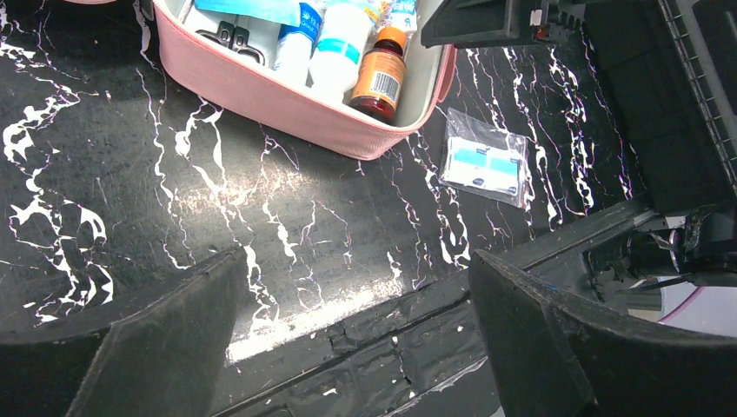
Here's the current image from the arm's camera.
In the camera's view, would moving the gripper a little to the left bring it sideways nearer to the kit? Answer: yes
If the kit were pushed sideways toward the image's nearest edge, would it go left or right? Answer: left
